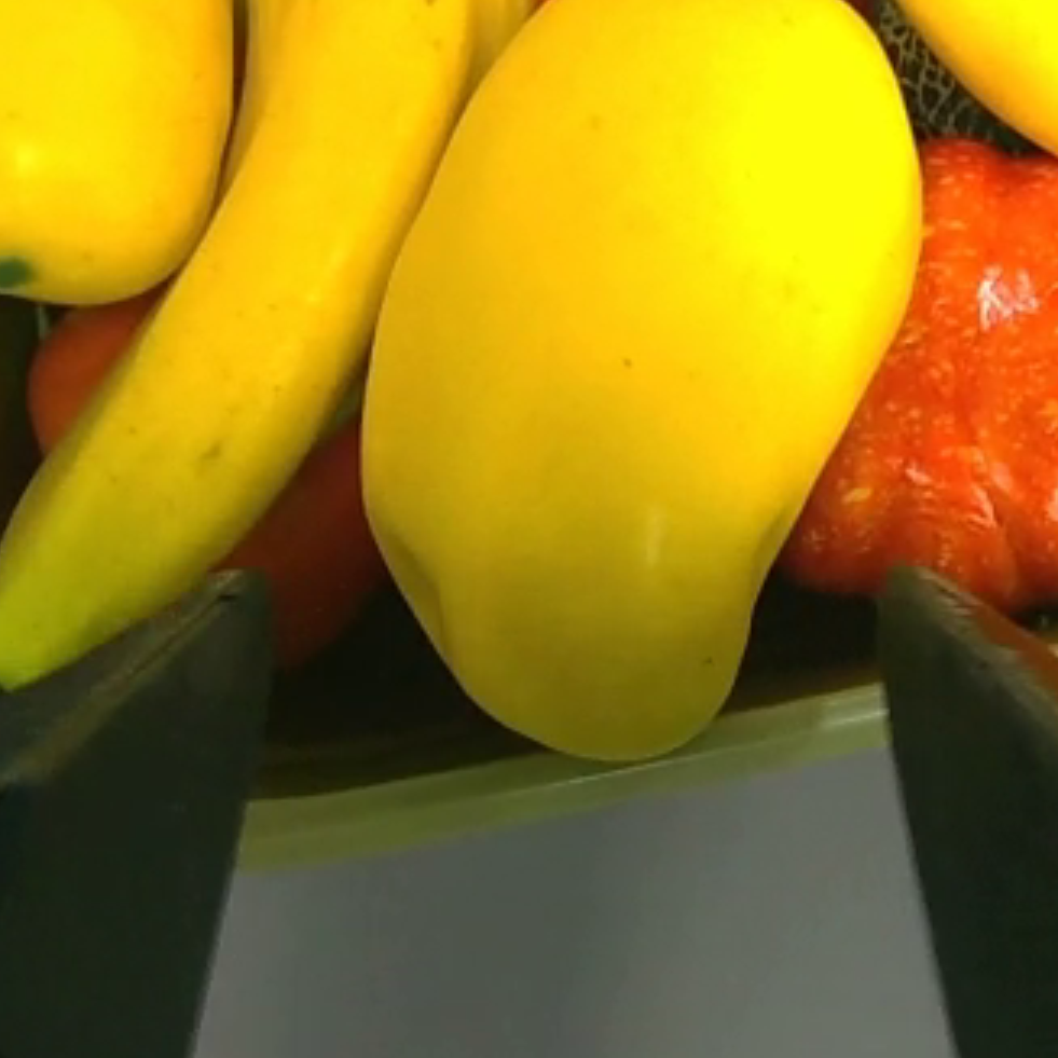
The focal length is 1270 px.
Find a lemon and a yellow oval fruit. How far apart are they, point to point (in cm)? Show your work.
Lemon: at (24, 1), depth ≈ 18.2 cm
Yellow oval fruit: at (642, 325), depth ≈ 14.6 cm
Difference in the image plane ≈ 10.1 cm
Depth difference = 18.2 - 14.6 = 3.6 cm
Distance = √(difference in the image plane² + depth difference²) = √(10.1² + 3.6²) = 10.7 cm
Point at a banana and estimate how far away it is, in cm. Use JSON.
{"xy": [286, 179], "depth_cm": 16.9}
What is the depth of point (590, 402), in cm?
14.5
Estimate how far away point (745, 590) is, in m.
0.150
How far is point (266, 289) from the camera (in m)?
0.165
